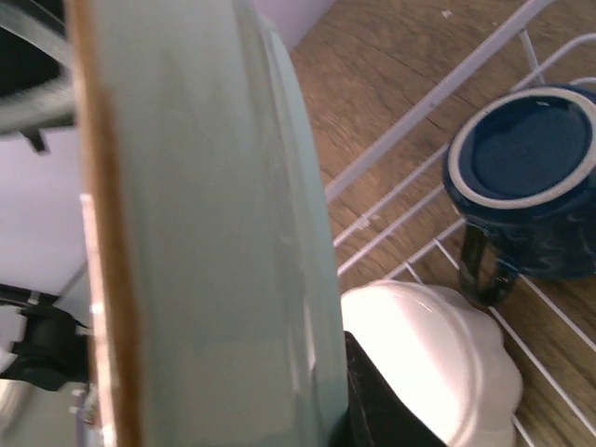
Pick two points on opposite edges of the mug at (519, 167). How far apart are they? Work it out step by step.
Real size ≈ 10.3 cm
Edges: (519, 91), (519, 274)
Apparent size = 274 - 91 = 183 px
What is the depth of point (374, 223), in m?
0.35
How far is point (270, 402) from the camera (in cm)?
6.0
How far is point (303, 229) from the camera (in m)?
0.07
